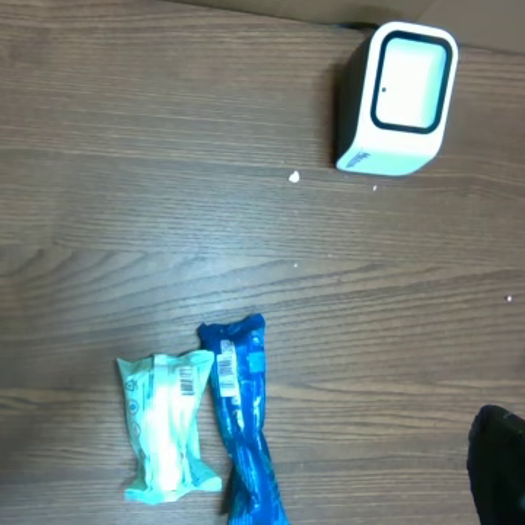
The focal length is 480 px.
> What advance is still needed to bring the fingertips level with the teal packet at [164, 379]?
247 millimetres from the fingertips.
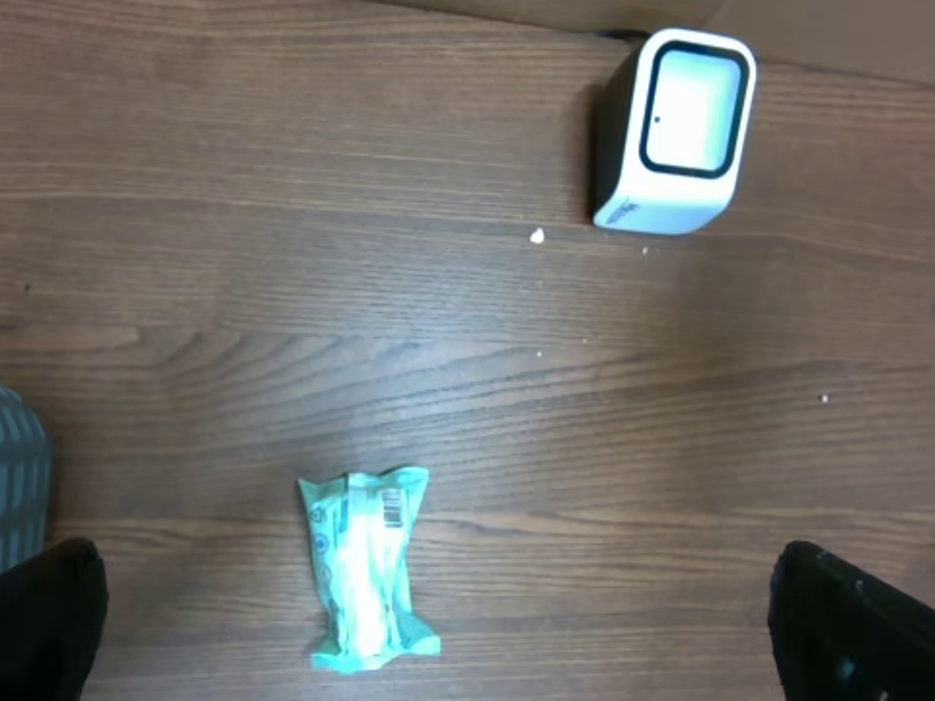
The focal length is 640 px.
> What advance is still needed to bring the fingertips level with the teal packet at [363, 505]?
249 millimetres from the fingertips.
